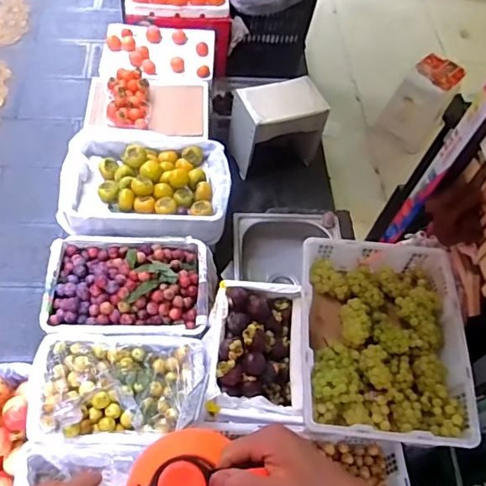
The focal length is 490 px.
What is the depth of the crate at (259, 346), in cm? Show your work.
Edges: (253, 282), (253, 425)
Physical size ≈ 37.6 cm
Apparent size = 425 - 282 = 143 px
Depth = focal length * physical size / apparent size = 490 * 37.6 / 143 = 128.8 cm
